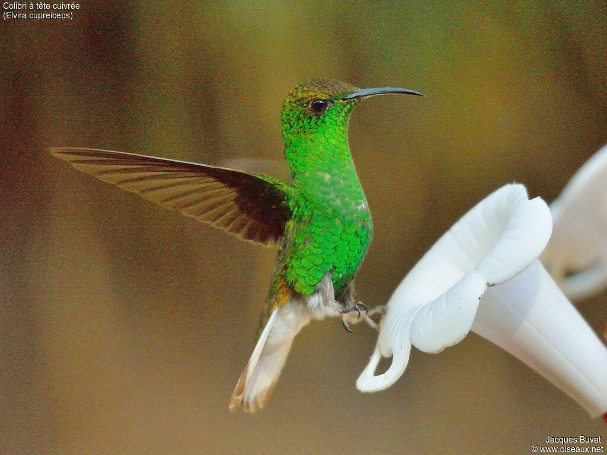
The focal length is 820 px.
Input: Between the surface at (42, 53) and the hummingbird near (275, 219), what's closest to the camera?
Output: hummingbird near (275, 219)
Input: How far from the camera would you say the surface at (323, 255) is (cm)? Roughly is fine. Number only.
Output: 15
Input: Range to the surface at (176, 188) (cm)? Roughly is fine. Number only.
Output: 15
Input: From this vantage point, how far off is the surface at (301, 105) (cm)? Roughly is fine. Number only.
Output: 15
